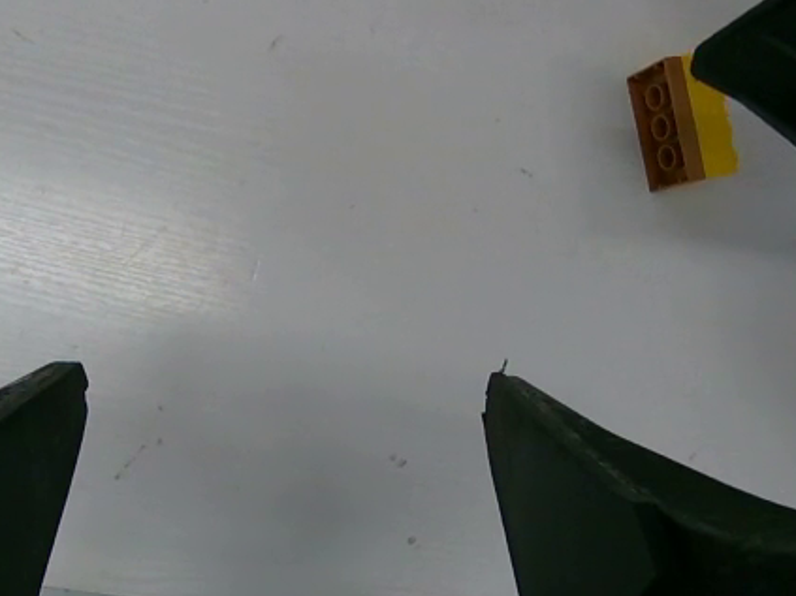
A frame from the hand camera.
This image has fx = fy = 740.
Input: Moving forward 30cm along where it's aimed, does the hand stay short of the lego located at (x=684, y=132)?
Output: No.
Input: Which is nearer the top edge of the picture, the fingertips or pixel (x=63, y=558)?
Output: The fingertips.
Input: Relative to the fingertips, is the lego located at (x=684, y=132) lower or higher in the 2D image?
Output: Higher.
